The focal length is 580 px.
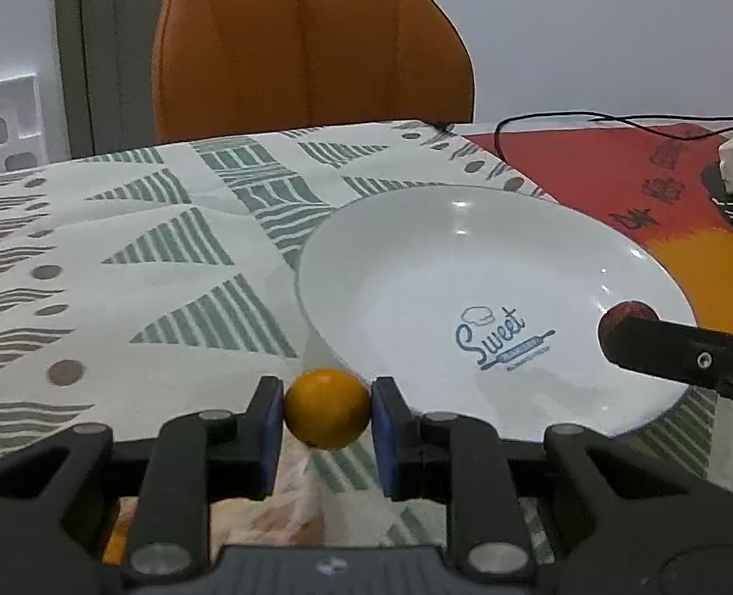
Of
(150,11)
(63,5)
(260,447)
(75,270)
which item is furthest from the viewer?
(150,11)

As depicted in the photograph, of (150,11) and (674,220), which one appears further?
(150,11)

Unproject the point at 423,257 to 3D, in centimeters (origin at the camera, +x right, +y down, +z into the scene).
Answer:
(3.3, -2.3, 33.6)

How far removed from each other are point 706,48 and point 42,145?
1.632 meters

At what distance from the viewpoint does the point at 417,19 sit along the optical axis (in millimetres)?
778

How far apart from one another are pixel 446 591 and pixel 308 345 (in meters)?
0.231

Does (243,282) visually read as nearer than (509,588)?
No

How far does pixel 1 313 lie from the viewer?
268mm

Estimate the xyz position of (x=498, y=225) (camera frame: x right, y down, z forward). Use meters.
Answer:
(0.083, -0.044, 0.351)

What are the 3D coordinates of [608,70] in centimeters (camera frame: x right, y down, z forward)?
(44.3, -39.8, 91.3)

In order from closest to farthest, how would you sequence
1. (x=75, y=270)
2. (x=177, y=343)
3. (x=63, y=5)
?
(x=177, y=343) → (x=75, y=270) → (x=63, y=5)

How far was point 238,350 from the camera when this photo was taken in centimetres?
27.4

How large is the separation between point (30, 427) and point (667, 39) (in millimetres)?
973

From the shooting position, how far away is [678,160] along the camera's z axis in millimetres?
587

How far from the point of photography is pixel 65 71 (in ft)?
4.502

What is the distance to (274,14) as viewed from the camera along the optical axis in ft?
2.304

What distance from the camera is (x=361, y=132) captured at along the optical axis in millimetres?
529

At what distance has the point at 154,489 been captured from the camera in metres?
0.075

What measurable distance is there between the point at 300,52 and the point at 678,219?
0.545 m

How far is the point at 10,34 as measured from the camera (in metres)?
1.234

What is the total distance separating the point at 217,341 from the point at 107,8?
1481 mm

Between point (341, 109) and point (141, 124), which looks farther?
point (141, 124)

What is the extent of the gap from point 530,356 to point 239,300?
156mm
